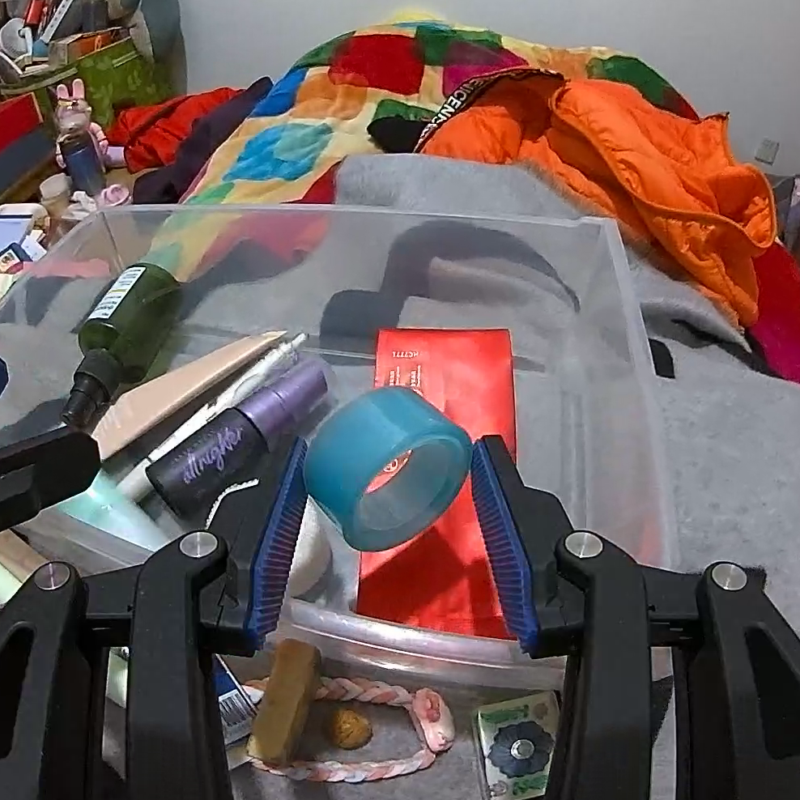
Trimming the picture strip by strip from its top, does the tan rectangular eraser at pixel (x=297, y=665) survive longer than the teal translucent tape roll? Answer in JSON.

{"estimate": "yes"}

Measuring in pixels up from the bottom edge of the photo, is the tan rectangular eraser at a greater height than the teal translucent tape roll? Answer in JSON.

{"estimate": "no"}

